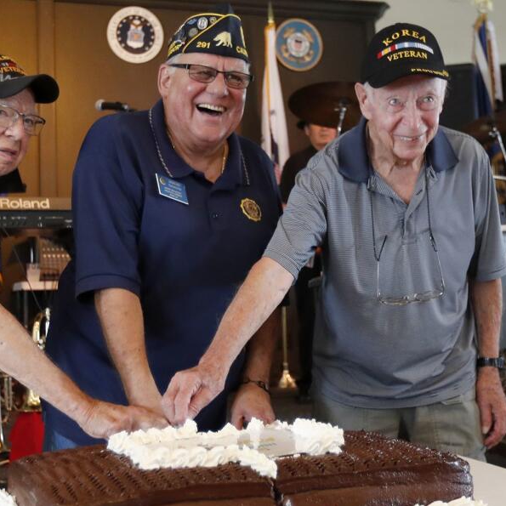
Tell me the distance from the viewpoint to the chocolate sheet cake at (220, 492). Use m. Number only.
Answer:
2.096
